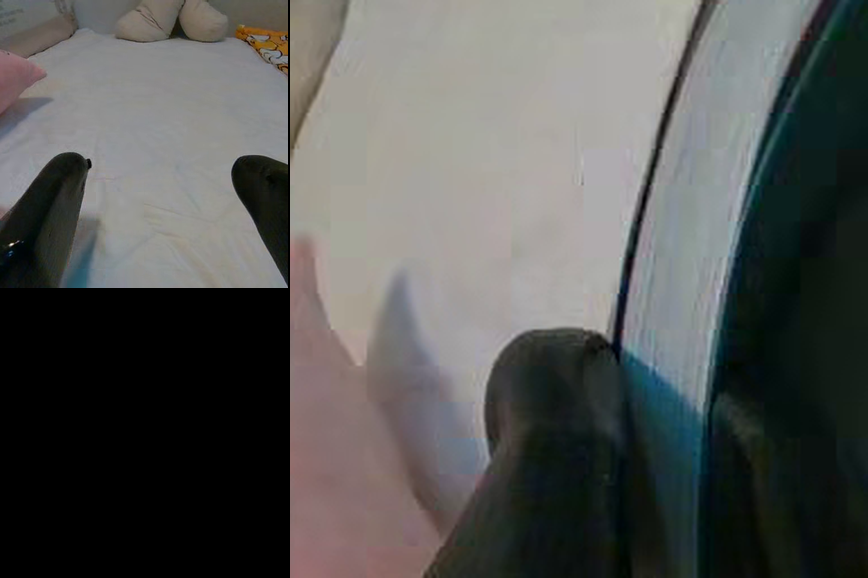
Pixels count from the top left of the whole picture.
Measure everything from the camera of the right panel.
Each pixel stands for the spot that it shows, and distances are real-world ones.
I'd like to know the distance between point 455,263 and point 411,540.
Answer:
17.8 centimetres.
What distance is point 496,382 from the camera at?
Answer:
8.6 centimetres.
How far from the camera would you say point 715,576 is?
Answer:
7.7 centimetres.
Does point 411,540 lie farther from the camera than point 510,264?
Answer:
No.
